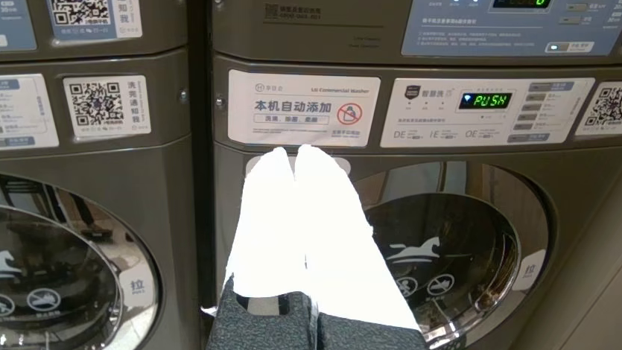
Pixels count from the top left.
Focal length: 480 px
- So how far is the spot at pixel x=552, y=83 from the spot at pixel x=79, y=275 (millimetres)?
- 750 mm
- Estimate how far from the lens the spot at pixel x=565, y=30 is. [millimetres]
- 623 mm
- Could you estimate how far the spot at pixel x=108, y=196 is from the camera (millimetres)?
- 674 mm
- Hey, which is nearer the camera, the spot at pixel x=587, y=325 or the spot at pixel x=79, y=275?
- The spot at pixel x=79, y=275
